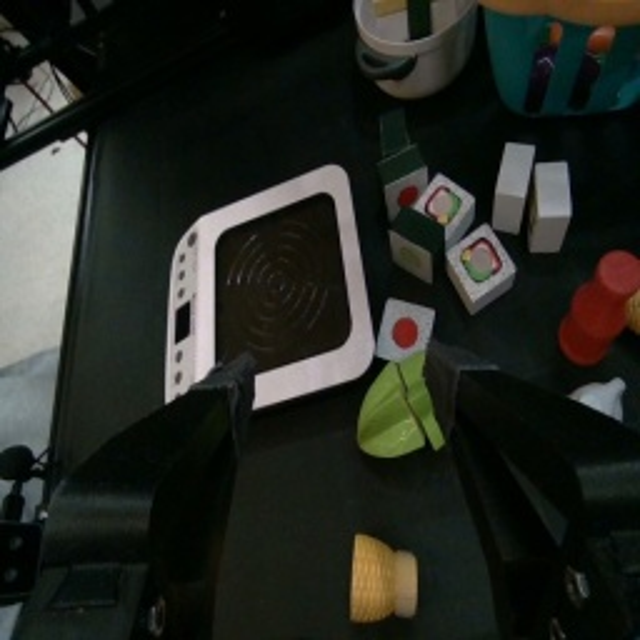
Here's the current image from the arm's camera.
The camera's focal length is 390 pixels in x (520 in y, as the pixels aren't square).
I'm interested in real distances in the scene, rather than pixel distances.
The estimated distance from the spot at (246,216) to the spot at (91,171) is 29 cm.
The distance from the spot at (211,56) to the spot at (156,293) is 26 cm.
The depth offset of the spot at (211,56) relative to the spot at (468,573) is 26 cm.
Comparing how far the spot at (246,216) and the spot at (91,171) are from the camera, the nearer is the spot at (246,216).
The z-distance from the camera to the spot at (121,551) is 7 cm.
The picture puts the spot at (156,293) at a depth of 41 cm.
In camera coordinates, the spot at (411,618) has a depth of 25 cm.
